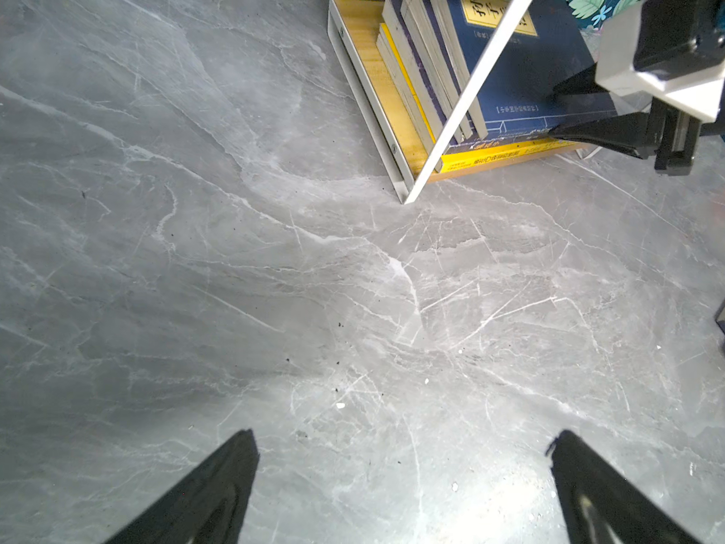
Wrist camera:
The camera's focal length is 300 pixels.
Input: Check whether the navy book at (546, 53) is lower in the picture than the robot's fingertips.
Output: no
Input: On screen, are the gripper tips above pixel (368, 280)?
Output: no
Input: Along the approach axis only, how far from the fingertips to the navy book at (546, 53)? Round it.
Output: about 27 centimeters
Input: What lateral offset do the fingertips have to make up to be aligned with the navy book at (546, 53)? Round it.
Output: right by 13 centimeters
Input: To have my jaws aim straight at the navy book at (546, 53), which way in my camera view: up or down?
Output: up
